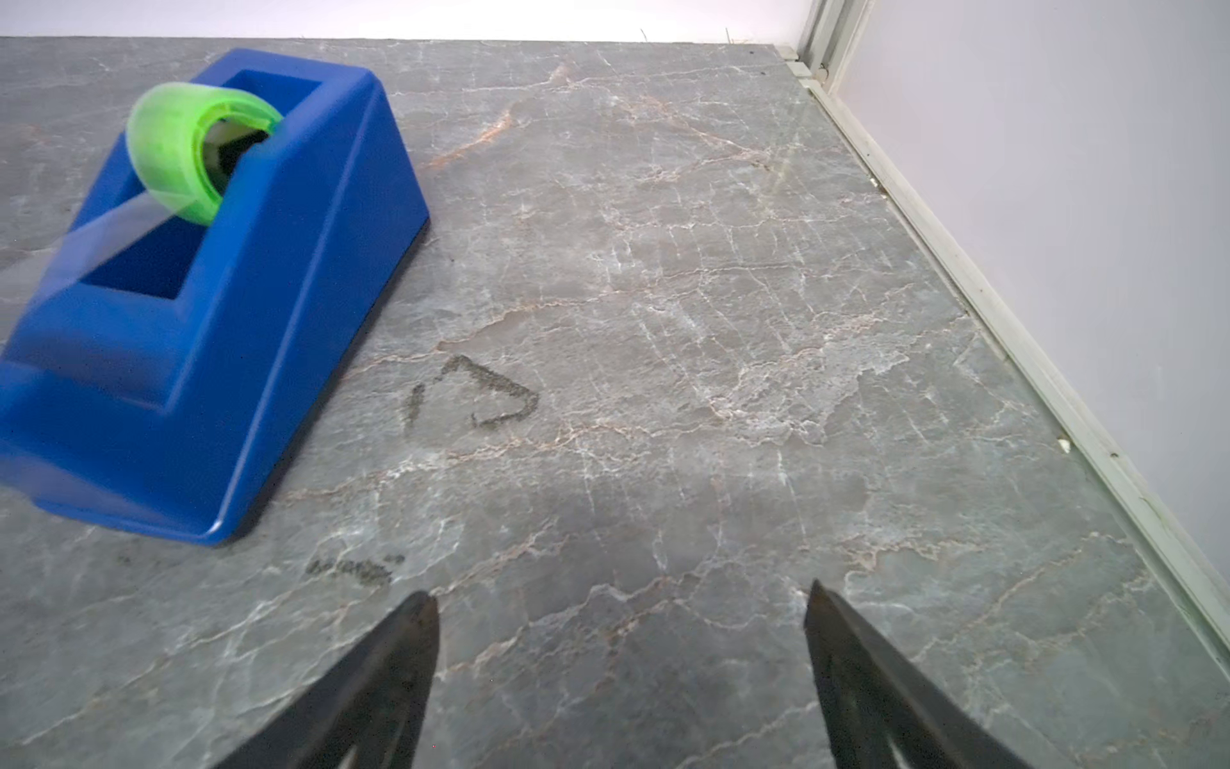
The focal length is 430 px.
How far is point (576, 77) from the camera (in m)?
0.305
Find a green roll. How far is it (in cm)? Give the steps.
Position in the image: (173, 118)
Opposite edges: (151, 195), (224, 88)
Size in pixels = √((224 − 151)² + (195 − 88)²) = 130 px
Real size ≈ 3.5 cm
Distance from the camera = focal length × real size ÷ size in pixels = 430 × 3.5 ÷ 130 = 11.6 cm
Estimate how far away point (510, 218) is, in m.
0.220
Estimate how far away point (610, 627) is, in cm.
13.0
